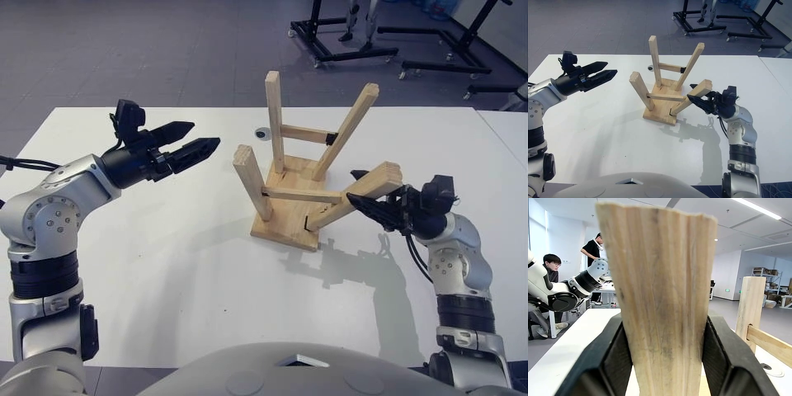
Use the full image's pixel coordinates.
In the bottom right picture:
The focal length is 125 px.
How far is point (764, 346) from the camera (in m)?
0.224
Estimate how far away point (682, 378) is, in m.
0.079
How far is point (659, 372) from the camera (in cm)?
7.6
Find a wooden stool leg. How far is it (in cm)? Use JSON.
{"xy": [660, 301], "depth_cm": 6.1}
